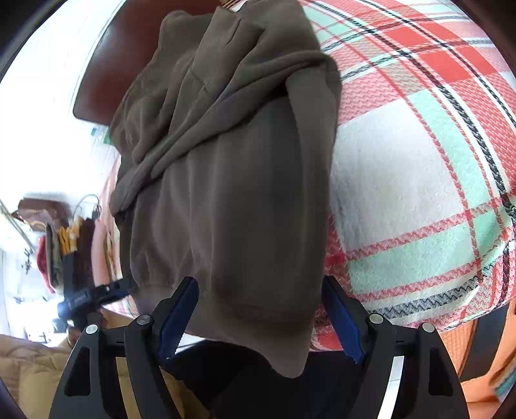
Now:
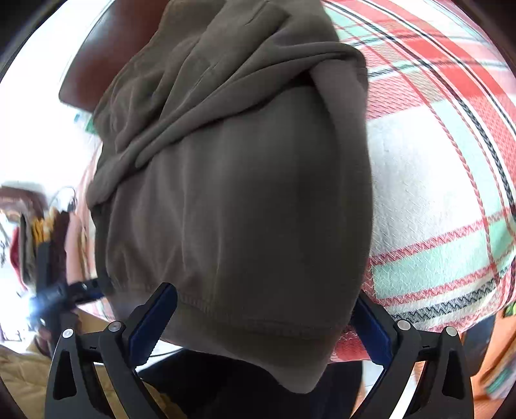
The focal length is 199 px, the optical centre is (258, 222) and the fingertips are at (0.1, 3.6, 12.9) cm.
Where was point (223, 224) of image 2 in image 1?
[221, 227]
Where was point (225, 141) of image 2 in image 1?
[220, 155]
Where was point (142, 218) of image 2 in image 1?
[160, 223]
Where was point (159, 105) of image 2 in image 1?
[166, 122]
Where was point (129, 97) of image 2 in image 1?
[139, 114]
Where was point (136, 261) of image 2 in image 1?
[156, 261]
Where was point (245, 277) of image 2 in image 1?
[236, 268]
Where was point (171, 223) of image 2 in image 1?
[183, 227]
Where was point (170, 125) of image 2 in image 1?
[177, 141]
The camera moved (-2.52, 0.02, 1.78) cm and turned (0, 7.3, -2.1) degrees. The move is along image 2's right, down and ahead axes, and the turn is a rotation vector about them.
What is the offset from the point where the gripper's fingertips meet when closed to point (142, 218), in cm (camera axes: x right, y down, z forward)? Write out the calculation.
In image 1: (160, 223)
Lens distortion: too large to triangulate
Depth by eye ≈ 17.9 cm
Right of the camera ≈ -12.0 cm
Down from the camera ≈ -0.4 cm
From the fingertips = (right, down, depth) - fingertips = (-12.0, -0.4, 17.9) - (0.1, 3.6, 12.9) = (-12.1, -4.0, 5.0) cm
Between the fingers? no
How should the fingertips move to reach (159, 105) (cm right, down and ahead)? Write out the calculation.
In image 1: (166, 122)
Lens distortion: too large to triangulate
Depth by eye ≈ 17.2 cm
Right of the camera ≈ -11.0 cm
Down from the camera ≈ -13.0 cm
From the fingertips = (right, down, depth) - fingertips = (-11.0, -13.0, 17.2) - (0.1, 3.6, 12.9) = (-11.1, -16.6, 4.3) cm
Between the fingers? no
